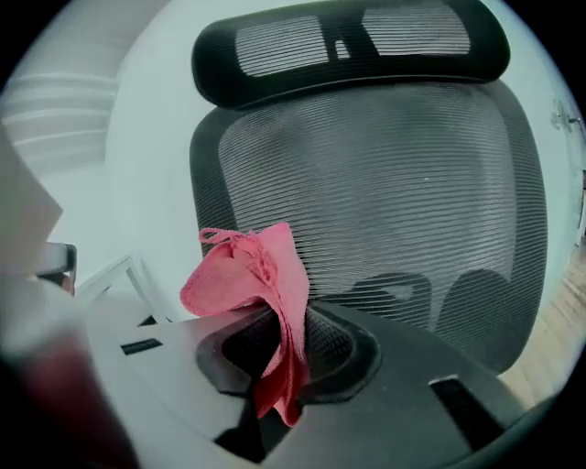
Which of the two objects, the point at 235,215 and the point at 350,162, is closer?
the point at 350,162

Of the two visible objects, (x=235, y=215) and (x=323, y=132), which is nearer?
(x=323, y=132)

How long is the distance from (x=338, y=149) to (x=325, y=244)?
0.303ft

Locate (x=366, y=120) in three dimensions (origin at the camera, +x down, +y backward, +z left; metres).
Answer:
(-0.111, -0.105, -0.073)

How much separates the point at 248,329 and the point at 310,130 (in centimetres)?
17.7

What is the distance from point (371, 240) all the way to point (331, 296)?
0.210 ft

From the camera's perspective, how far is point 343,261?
4.69 inches

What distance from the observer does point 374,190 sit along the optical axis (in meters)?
0.109

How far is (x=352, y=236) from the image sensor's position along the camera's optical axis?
0.384ft

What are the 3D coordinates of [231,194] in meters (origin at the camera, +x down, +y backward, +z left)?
(-0.050, -0.171, 0.082)

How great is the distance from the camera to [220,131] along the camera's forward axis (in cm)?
17.3

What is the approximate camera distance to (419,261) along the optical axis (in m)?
0.091

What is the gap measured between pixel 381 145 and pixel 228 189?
18.4cm

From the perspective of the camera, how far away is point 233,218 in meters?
0.169

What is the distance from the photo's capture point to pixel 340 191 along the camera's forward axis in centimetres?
12.1

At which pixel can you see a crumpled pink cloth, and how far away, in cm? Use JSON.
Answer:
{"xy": [256, 275], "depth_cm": 9.6}

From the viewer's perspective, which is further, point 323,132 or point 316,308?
point 323,132

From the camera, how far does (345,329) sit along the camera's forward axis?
6.1 centimetres
